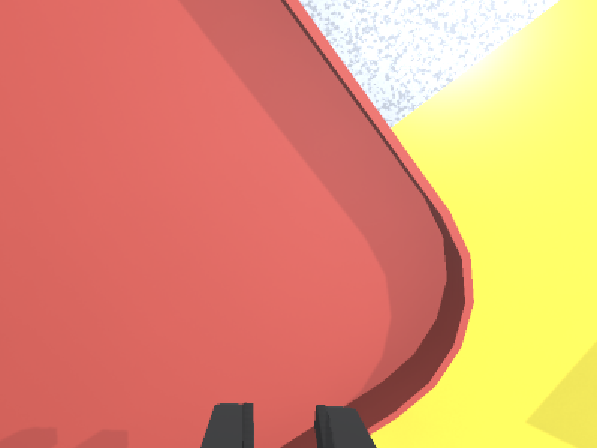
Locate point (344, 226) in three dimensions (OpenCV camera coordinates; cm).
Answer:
(1.3, 0.1, 17.5)

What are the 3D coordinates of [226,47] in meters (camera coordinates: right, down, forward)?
(-0.018, -0.044, 0.155)

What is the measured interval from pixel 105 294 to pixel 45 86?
60mm

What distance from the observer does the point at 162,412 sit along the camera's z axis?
191mm

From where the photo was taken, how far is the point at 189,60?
155mm

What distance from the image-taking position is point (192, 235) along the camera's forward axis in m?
0.171

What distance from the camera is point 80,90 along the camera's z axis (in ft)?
0.505

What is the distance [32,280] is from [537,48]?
15.0 cm

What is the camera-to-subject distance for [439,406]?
20.5 centimetres

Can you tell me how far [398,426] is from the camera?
0.675ft

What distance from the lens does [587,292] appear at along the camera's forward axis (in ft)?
0.640

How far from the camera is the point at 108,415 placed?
7.44 inches
